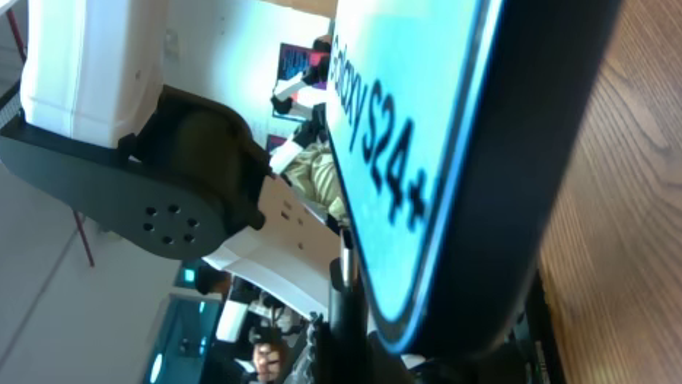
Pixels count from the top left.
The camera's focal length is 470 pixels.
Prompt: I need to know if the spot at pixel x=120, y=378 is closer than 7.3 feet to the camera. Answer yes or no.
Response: No

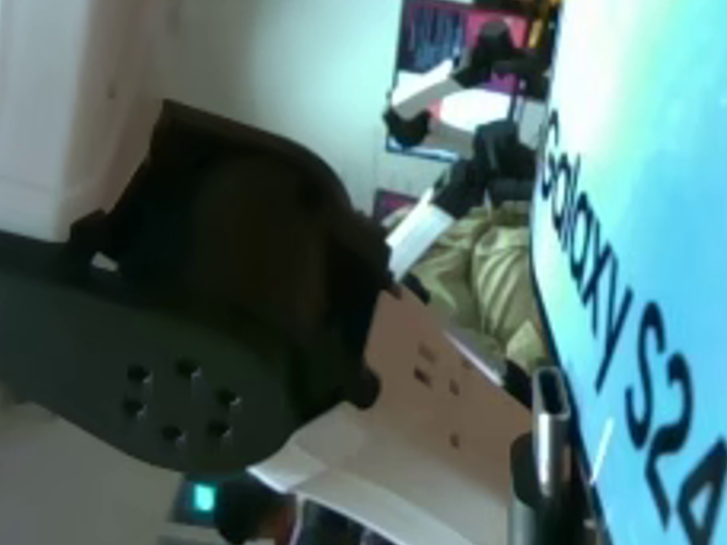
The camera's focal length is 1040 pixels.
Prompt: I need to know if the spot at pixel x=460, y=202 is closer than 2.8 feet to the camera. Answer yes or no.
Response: No

